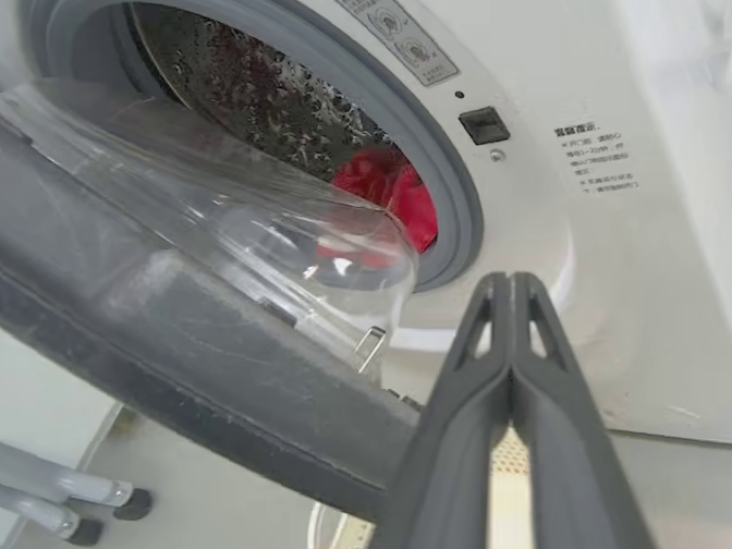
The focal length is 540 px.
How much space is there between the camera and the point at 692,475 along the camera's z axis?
0.478m

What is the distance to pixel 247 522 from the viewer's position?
82.0 centimetres

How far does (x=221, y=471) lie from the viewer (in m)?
0.923

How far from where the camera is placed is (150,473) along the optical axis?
1033 mm

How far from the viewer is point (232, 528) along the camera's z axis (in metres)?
0.830

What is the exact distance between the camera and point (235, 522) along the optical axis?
2.736 feet

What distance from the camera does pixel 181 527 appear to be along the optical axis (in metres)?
0.893

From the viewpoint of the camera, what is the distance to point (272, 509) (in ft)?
2.641

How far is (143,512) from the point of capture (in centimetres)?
95.4
